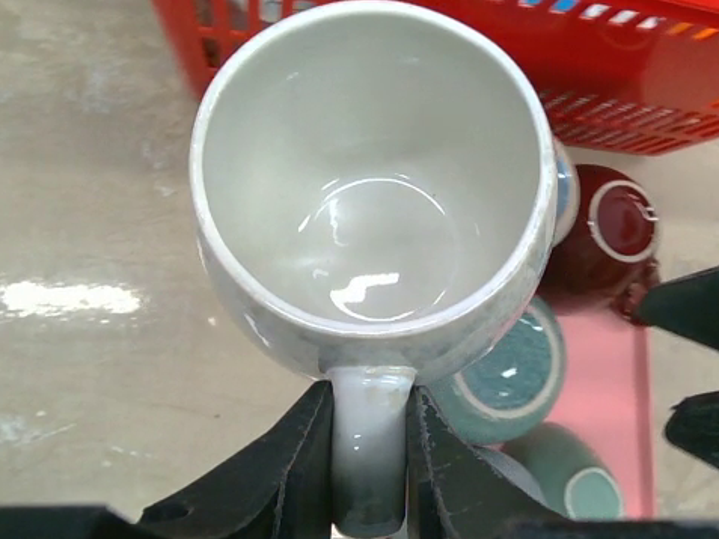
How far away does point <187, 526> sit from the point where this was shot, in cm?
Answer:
Roughly 6.5 centimeters.
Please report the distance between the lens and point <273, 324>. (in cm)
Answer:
Somewhere near 12.8 centimeters.
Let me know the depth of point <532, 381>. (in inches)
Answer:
It's roughly 13.4 inches from the lens.
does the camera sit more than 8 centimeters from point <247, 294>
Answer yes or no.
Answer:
Yes
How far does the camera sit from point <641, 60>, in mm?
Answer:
It's roughly 305 millimeters from the lens.
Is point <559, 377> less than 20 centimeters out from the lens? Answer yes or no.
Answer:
No
